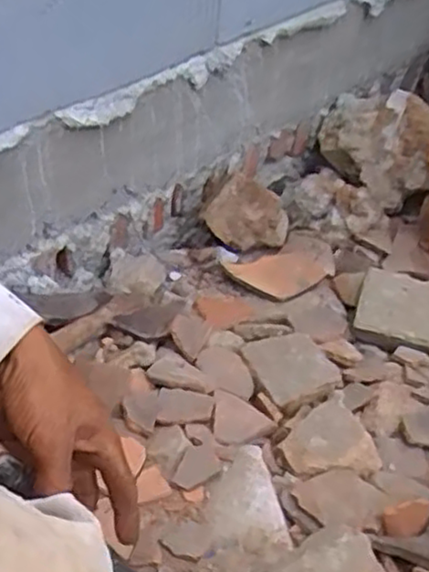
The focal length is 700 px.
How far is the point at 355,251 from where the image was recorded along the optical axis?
1199 millimetres

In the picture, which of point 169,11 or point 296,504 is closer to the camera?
point 296,504

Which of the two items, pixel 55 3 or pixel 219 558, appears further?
pixel 55 3

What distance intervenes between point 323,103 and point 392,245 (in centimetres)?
29.3

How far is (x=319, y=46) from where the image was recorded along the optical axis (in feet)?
3.996

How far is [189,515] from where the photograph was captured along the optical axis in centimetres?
73.6

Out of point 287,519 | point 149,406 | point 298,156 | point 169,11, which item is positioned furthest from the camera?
point 298,156

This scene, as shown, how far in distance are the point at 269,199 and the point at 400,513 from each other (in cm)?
58.9

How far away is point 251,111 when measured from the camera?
119.0 cm

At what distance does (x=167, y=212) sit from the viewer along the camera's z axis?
1.179 metres

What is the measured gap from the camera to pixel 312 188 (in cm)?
128.1

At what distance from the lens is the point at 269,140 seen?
1.278 m

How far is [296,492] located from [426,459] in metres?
0.189

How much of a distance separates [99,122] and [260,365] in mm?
382

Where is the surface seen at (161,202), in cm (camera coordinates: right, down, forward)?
(-8.6, -12.9, 114.3)

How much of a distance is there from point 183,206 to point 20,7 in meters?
0.473

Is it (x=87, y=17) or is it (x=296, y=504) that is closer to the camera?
(x=296, y=504)

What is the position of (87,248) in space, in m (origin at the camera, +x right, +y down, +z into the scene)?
(-0.194, -0.054, 1.080)

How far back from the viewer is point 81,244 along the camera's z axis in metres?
1.064

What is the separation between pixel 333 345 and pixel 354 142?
43.1 centimetres

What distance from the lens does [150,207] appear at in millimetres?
1132

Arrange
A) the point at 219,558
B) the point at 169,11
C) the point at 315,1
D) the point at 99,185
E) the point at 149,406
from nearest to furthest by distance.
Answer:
1. the point at 219,558
2. the point at 149,406
3. the point at 169,11
4. the point at 99,185
5. the point at 315,1

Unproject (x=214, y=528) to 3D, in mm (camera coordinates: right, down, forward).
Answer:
(1, 256, 721)
